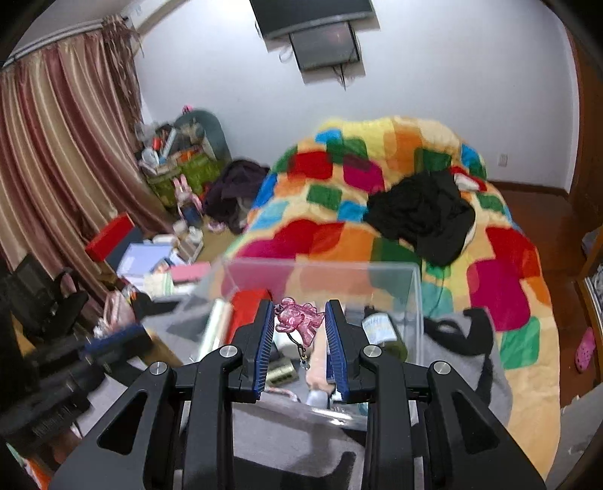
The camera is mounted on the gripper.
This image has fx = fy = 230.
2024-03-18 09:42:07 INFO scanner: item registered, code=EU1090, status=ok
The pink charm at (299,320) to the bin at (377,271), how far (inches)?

5.6 in

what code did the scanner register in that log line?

the scanner registered code EU1090.

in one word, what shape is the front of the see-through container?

rectangular

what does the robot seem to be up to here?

it seems to be moving a small item into or out of a container on the bed.

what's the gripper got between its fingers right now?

a shiny pink charm

